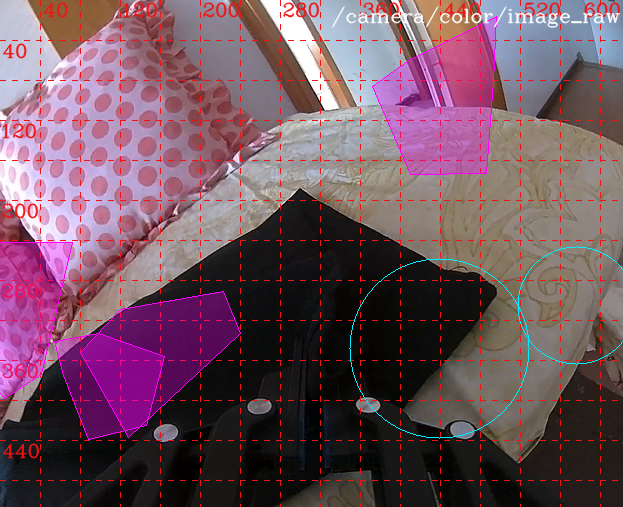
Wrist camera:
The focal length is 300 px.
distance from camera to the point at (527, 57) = 1114 millimetres
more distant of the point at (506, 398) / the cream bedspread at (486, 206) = the cream bedspread at (486, 206)
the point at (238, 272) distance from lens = 171 millimetres
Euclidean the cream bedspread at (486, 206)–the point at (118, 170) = 431 millimetres
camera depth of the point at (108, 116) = 334 millimetres
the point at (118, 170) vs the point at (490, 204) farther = the point at (118, 170)
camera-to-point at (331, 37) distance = 1922 millimetres
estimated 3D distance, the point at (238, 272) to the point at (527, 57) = 1952 millimetres
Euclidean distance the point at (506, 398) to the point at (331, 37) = 2535 millimetres
